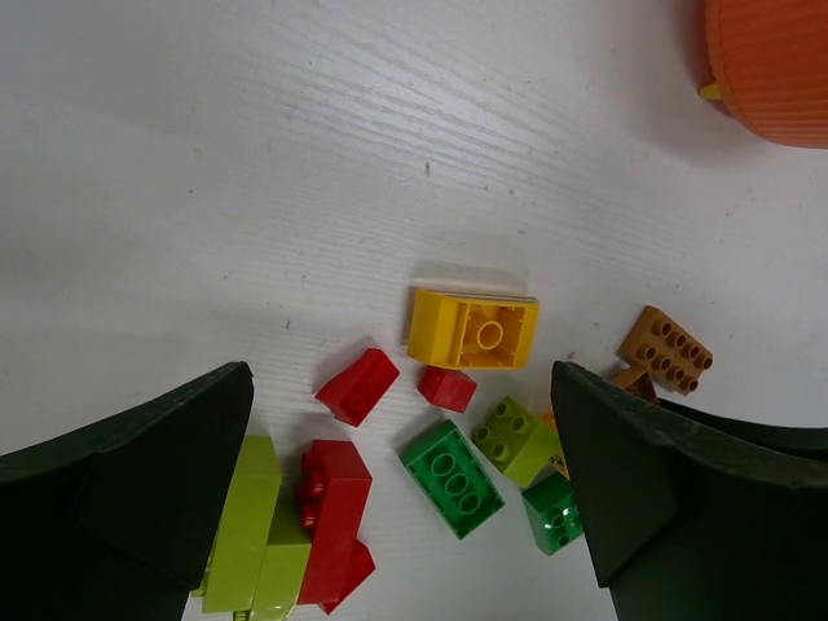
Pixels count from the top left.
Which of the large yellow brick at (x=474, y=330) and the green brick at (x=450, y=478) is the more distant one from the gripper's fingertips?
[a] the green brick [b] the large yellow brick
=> [a] the green brick
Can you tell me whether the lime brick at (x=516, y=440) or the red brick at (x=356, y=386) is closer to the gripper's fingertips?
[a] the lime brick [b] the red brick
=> [b] the red brick
